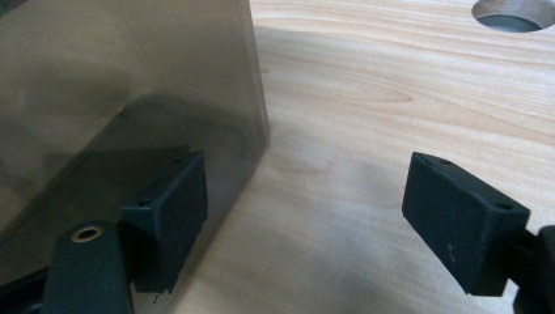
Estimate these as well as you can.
In terms of distance to the camera, between the spot at column 398, row 293 and the spot at column 354, row 101 the larger belongs to the spot at column 354, row 101.
In terms of distance to the camera, between the spot at column 262, row 77 and the spot at column 474, row 189 the larger belongs to the spot at column 262, row 77.
In terms of distance to the camera, between the spot at column 384, row 202 and the spot at column 338, row 111 the larger belongs to the spot at column 338, row 111.
